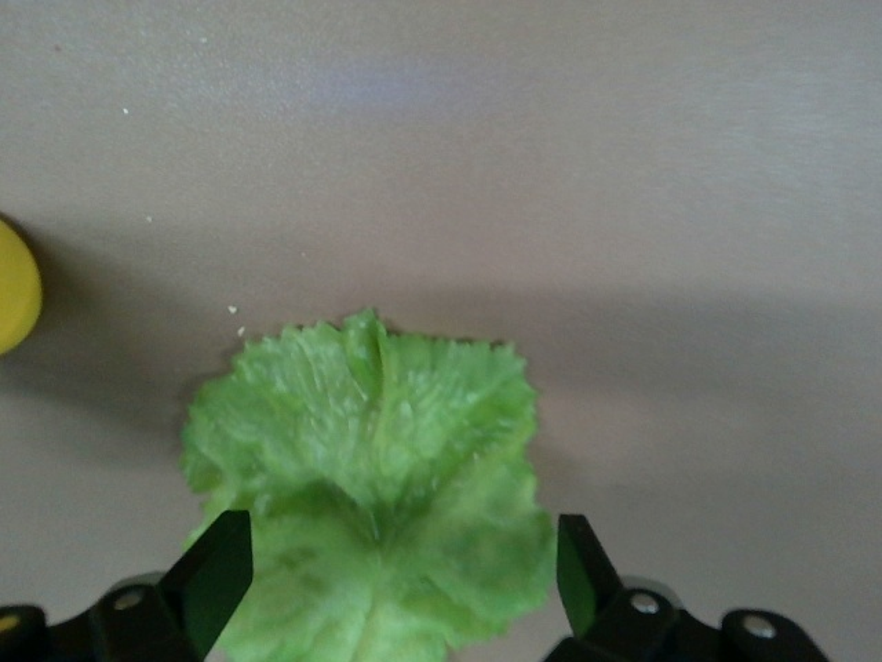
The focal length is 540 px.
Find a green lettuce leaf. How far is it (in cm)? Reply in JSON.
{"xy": [368, 444], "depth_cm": 16.1}
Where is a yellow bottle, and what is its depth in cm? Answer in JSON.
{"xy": [19, 276], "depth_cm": 14.7}
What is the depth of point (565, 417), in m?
0.18
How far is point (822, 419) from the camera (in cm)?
17.7
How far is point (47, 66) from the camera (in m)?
0.15
